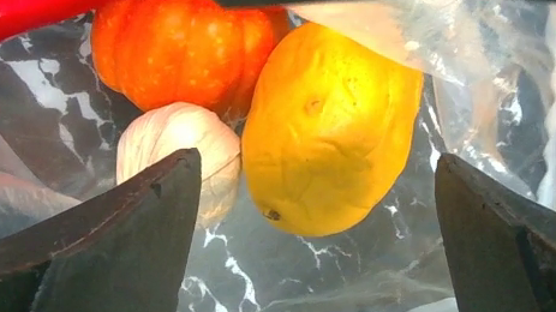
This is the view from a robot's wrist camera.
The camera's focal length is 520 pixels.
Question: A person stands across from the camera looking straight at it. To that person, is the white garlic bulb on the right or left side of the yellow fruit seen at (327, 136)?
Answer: Right.

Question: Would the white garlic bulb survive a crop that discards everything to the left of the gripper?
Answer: No.

